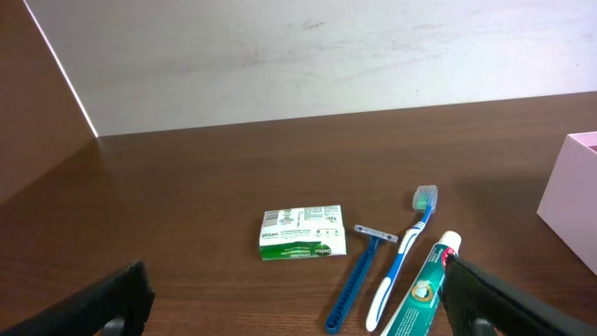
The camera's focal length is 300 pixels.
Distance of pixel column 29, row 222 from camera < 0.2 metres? No.
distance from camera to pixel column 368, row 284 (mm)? Depth: 274 millimetres.
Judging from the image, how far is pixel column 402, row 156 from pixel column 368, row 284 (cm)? Looks like 23.1 centimetres.
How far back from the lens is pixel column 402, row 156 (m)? Estimated at 0.448 metres.
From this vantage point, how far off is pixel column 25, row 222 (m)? Maybe 0.437 metres.
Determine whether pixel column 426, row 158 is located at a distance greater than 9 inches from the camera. Yes.
